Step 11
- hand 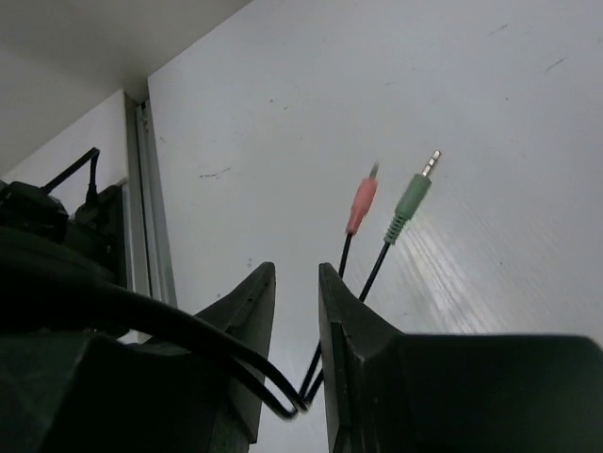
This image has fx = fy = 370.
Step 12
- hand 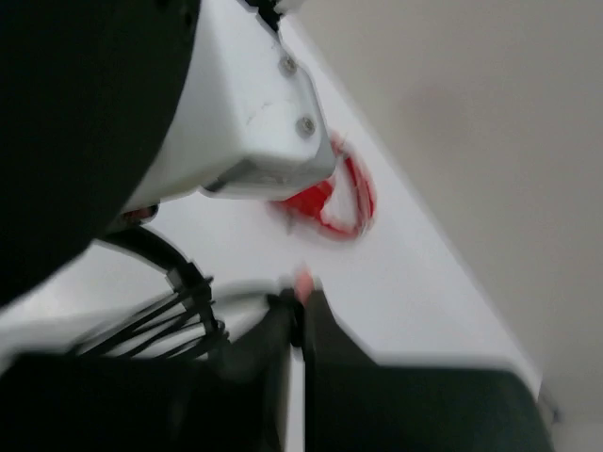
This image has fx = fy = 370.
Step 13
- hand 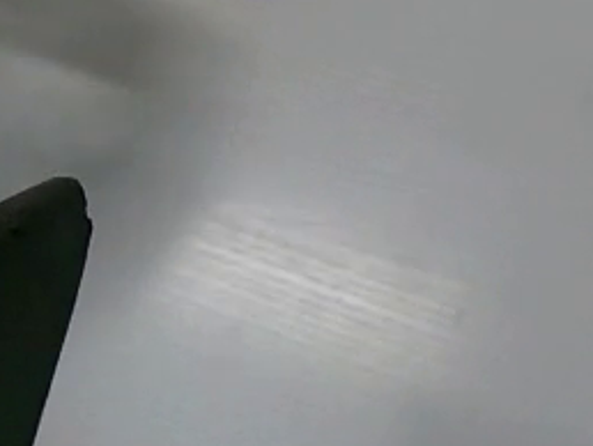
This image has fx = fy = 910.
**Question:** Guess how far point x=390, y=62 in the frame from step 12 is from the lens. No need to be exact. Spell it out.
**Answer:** sixty-five centimetres

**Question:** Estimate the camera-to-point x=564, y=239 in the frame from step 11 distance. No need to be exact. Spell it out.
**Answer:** twenty-three centimetres

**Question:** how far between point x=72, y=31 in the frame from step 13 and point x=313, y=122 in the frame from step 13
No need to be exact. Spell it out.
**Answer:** fourteen centimetres

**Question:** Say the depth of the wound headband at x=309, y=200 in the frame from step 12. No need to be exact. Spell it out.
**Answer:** fifty-four centimetres

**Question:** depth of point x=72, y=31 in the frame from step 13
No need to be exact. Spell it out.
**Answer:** forty-six centimetres

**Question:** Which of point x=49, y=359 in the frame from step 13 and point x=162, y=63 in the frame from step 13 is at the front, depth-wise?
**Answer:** point x=49, y=359 in the frame from step 13

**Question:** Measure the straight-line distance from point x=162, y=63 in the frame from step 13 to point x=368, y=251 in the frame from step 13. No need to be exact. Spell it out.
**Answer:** fourteen centimetres

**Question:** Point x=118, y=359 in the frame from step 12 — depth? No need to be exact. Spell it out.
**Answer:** three centimetres

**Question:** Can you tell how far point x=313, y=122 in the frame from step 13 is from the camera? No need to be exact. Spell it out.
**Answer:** forty-two centimetres

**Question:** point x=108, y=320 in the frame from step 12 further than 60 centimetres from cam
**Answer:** no

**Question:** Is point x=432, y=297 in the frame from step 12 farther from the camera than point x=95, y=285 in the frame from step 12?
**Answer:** yes

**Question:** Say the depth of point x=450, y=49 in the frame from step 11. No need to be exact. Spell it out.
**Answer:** thirty-three centimetres

